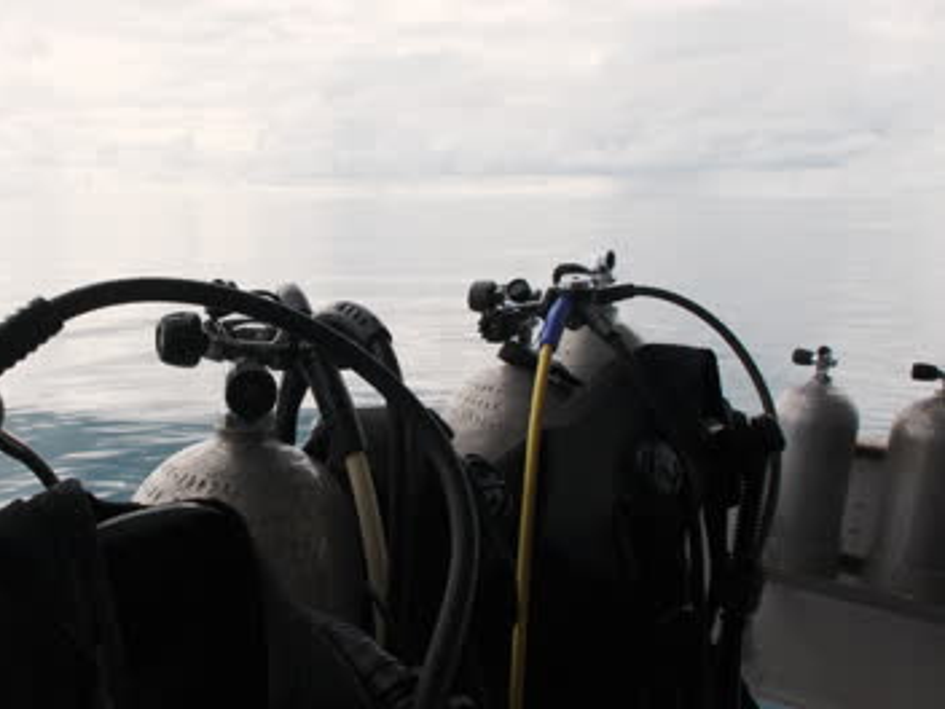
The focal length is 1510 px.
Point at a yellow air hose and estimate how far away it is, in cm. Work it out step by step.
Pixel: (369, 533)
Opposite edges: (358, 452), (382, 640)
Span in pixels = √((382 - 358)² + (640 - 452)²) = 190 px
Physical span ≈ 15.2 cm
Depth = focal length × physical span / span in pixels = 1510 × 15.2 / 190 = 120.8 cm
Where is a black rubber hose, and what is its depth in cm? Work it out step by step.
Pixel: (753, 374)
Opposite edges: (672, 291), (769, 533)
Span in pixels = √((769 - 672)² + (533 - 291)²) = 261 px
Physical span ≈ 28.8 cm
Depth = focal length × physical span / span in pixels = 1510 × 28.8 / 261 = 166.6 cm
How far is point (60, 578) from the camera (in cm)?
81.7
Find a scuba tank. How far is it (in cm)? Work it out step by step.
Pixel: (261, 471)
Opposite edges: (173, 315), (350, 621)
Span in pixels = √((350 - 173)² + (621 - 315)²) = 354 px
Physical span ≈ 28.0 cm
Depth = focal length × physical span / span in pixels = 1510 × 28.0 / 354 = 119.4 cm
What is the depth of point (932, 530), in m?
2.257
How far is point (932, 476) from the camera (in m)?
2.259
